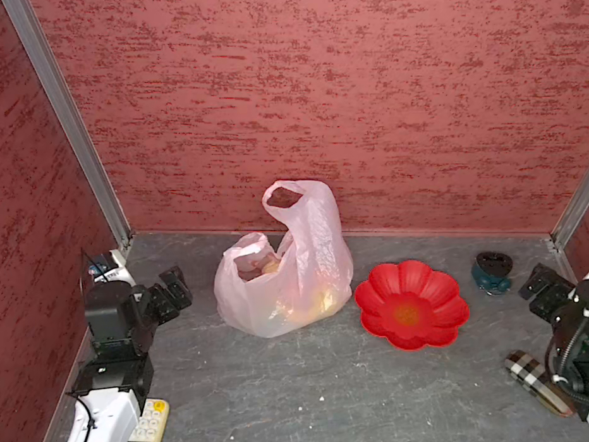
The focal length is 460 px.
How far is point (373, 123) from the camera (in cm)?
100.7
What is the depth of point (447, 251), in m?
1.211
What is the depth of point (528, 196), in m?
1.175
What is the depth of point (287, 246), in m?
0.946
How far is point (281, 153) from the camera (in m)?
1.070
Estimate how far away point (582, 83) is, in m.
0.946
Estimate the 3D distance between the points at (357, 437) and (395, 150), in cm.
63.7
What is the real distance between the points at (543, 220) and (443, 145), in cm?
40.3
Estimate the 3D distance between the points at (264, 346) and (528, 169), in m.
0.760
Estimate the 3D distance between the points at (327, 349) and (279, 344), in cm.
10.8
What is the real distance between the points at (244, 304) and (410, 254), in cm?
51.5
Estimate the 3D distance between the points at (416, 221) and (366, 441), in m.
0.607
